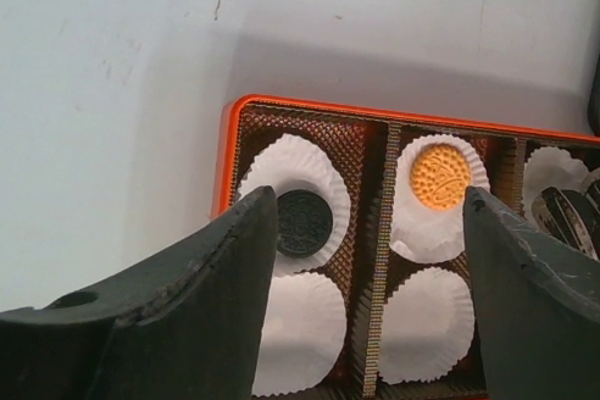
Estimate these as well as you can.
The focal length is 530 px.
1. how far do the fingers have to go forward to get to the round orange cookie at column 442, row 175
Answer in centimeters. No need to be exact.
Around 15 centimeters to go.
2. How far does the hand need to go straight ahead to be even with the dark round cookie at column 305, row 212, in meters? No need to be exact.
Roughly 0.11 meters ahead of the tips.
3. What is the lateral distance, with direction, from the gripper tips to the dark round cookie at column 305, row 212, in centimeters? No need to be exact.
5 centimeters left or so.
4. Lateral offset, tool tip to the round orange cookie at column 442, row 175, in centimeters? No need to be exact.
Best guess: 5 centimeters right.
